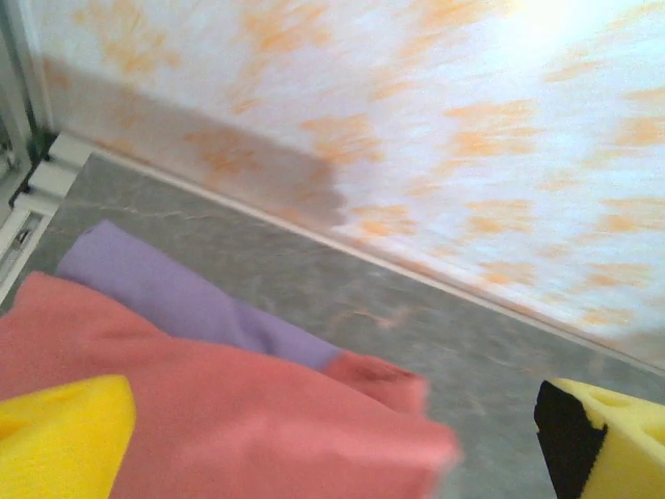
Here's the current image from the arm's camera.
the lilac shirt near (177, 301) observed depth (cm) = 23.0
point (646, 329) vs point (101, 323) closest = point (101, 323)
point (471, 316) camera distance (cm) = 40.5
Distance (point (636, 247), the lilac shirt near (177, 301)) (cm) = 34.8
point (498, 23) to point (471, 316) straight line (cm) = 28.0
